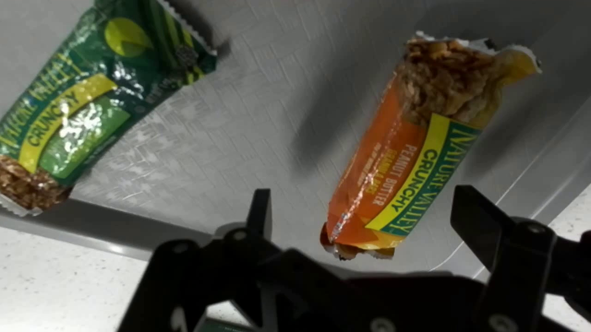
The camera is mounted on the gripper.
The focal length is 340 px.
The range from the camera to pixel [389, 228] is 17 cm.
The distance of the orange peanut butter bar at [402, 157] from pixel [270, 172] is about 7 cm.
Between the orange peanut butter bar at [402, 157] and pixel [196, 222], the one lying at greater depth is pixel [196, 222].
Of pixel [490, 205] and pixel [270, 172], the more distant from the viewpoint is pixel [270, 172].
